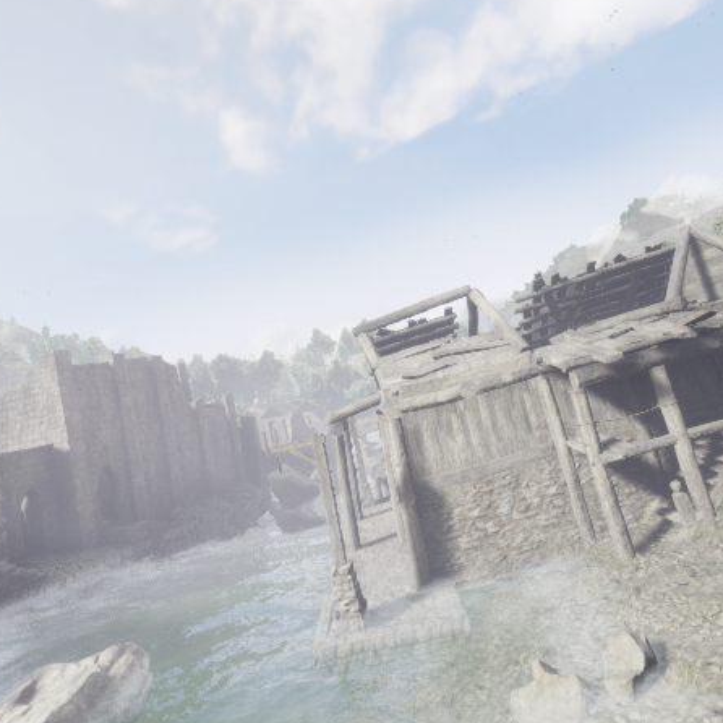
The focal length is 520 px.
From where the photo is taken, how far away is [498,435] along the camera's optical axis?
16262 mm

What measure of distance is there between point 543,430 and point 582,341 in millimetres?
3015

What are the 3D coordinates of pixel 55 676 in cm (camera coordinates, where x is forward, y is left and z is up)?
(1322, 754, -776)

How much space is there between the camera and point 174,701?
13998mm

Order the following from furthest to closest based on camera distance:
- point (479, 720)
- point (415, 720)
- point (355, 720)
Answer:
point (355, 720) → point (415, 720) → point (479, 720)

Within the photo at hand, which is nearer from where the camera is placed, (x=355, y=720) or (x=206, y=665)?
(x=355, y=720)

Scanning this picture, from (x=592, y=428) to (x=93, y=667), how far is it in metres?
14.1

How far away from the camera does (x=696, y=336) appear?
43.2 feet

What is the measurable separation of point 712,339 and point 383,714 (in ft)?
40.8

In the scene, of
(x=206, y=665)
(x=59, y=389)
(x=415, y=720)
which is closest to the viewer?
(x=415, y=720)

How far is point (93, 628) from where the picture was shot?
21095 mm

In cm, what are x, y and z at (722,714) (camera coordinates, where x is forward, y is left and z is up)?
(750, -508, -495)

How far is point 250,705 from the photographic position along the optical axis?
1277cm

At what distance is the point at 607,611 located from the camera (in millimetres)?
11604

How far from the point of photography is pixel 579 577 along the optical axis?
45.7ft

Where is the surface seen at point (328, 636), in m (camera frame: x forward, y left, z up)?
(13.70, 0.85, -7.06)

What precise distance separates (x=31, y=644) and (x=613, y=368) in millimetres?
22724

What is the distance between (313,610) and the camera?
18447 millimetres

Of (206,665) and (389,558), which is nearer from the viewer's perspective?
(206,665)

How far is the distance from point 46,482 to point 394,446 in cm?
2702

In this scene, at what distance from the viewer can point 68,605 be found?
2414 cm

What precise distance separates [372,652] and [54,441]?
94.1 ft

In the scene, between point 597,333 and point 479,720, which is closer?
point 479,720
